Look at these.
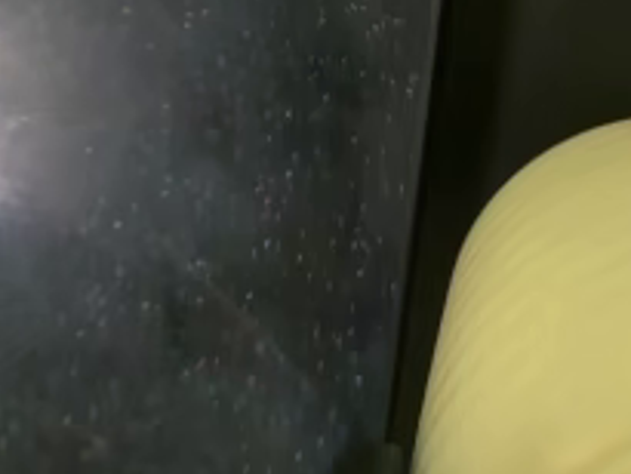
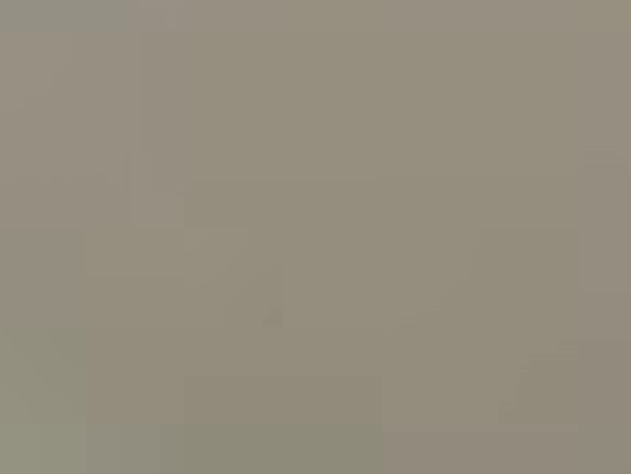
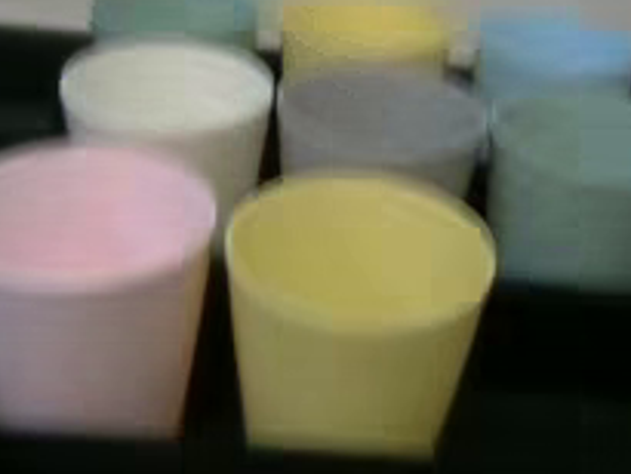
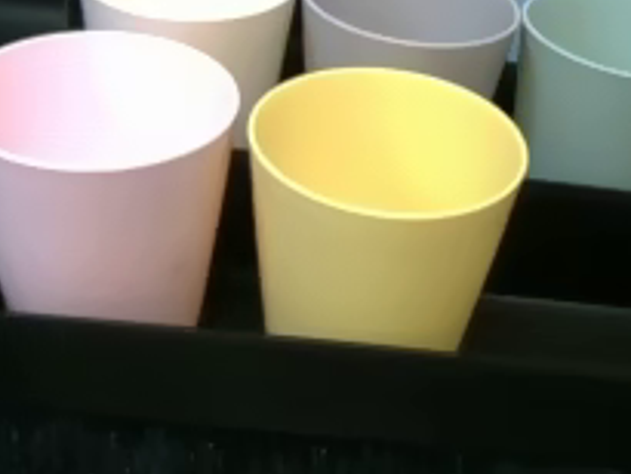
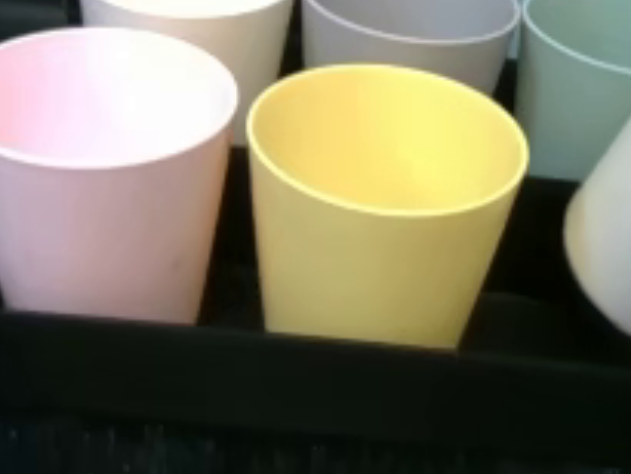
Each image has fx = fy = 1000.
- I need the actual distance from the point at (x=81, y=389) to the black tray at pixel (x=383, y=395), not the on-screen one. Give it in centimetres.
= 8.5
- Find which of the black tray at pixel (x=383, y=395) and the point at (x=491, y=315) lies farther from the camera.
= point at (x=491, y=315)
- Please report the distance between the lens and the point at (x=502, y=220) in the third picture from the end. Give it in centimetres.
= 37.1
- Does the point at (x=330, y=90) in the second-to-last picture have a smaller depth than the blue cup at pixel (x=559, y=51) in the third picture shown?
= Yes
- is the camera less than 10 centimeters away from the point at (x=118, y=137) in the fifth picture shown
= No
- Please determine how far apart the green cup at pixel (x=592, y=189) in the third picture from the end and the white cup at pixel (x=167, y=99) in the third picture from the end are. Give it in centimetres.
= 16.6
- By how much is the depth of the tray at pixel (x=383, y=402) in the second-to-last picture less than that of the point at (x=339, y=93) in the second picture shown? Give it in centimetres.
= 11.0
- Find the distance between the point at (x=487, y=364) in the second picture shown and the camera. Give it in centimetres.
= 43.2
